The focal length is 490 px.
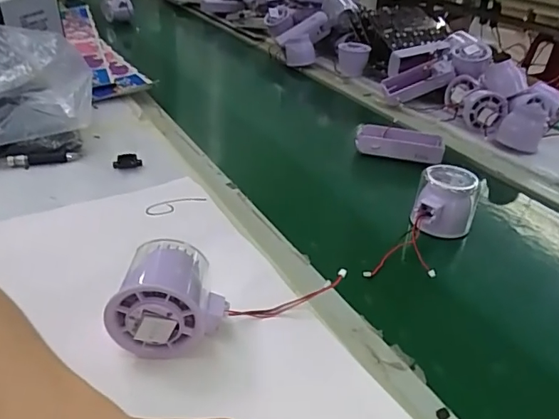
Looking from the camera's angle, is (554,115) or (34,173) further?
(554,115)

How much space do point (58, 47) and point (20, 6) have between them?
13.5 centimetres

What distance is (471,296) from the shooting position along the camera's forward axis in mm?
458

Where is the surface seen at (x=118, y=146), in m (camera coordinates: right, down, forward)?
(-0.185, -0.072, 0.569)

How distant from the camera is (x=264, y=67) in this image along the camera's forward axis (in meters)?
1.036

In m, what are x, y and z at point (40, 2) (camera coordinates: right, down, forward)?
(-0.313, -0.272, 0.652)

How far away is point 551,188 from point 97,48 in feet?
2.609

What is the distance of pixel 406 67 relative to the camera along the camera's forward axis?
2.518 feet

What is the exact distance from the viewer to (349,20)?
35.78 inches

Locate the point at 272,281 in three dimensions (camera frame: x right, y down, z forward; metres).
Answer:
(-0.005, 0.055, 0.376)

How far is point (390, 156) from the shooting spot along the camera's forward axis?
61.1cm

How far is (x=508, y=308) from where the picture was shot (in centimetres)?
44.9

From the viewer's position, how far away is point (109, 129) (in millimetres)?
610

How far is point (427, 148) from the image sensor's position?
0.591 meters

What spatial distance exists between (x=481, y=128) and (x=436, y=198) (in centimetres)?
27.4

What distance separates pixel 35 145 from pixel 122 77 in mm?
286

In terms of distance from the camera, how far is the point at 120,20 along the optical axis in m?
1.194

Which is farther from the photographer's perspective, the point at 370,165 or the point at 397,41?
the point at 397,41

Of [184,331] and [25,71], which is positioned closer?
[184,331]

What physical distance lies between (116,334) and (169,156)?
293 millimetres

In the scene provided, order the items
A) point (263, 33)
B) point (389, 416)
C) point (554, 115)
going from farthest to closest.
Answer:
1. point (263, 33)
2. point (554, 115)
3. point (389, 416)

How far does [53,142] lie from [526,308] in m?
0.514

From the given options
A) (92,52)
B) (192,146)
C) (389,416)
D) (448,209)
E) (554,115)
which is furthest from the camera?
(92,52)
